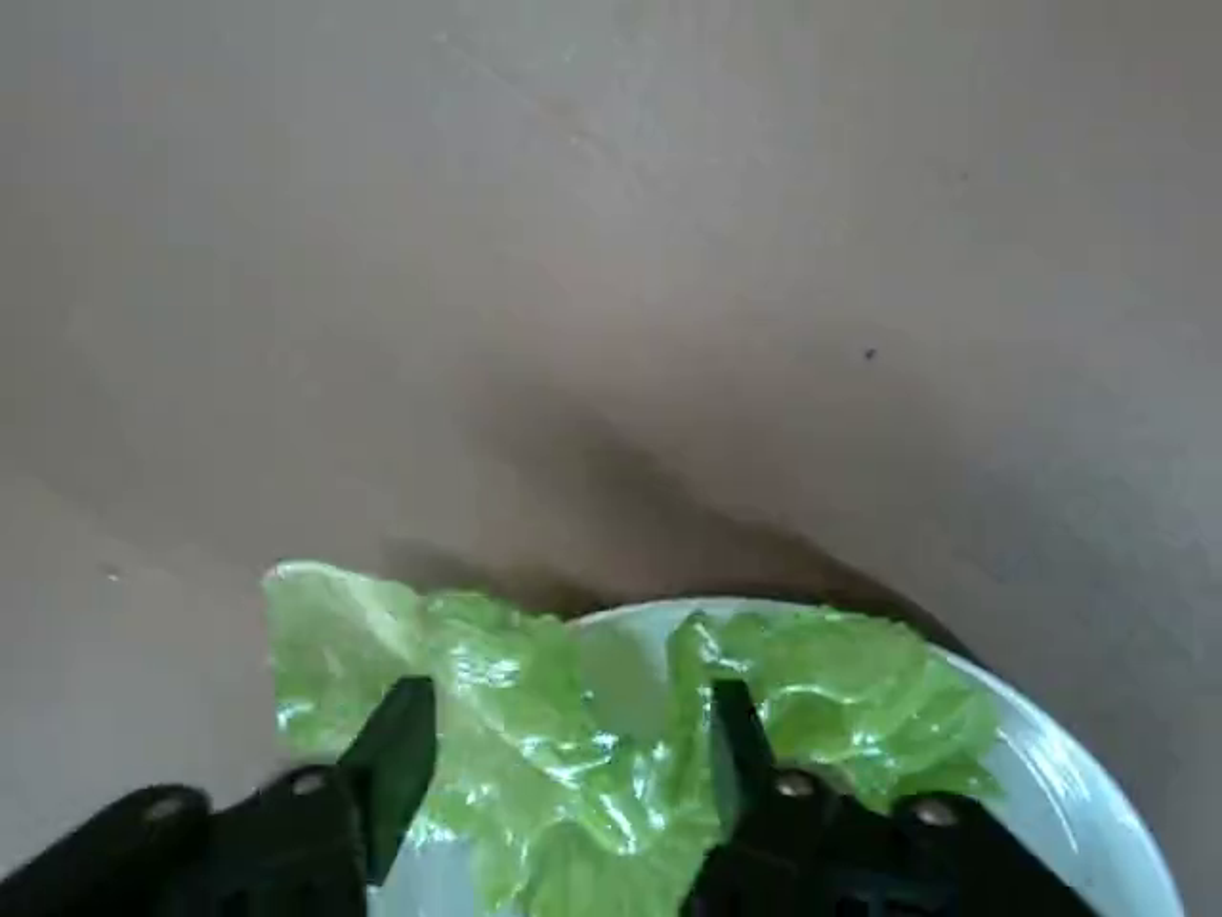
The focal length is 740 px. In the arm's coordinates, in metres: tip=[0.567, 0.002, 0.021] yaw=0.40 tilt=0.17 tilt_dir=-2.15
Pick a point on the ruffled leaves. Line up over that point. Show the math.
Ruffled leaves: at (571, 711)
Going straight down, the gripper lands at: (575, 709)
Error right in the picture: about 0.000 m
Error up in the picture: about 0.003 m
Picture right, in the arm's axes = (cos(yaw), sin(yaw)) = (cos(0.40), sin(0.40)) = (0.921, 0.389)
Picture up, in the arm's axes = (-sin(yaw), cos(yaw)) = (-0.389, 0.921)
Move = error right * picture right + error up * picture up = 0.000 * (0.921, 0.389) + 0.003 * (-0.389, 0.921) = (-0.001, 0.003) m
Target = tip + move = (0.567, 0.002) + (-0.001, 0.003) = (0.566, 0.005) m
Length of the move = sqrt((-0.001)^2 + 0.003^2) = 0.003 m
Already lined up (within 0.02 m)? 0.003 < 0.02, so yes
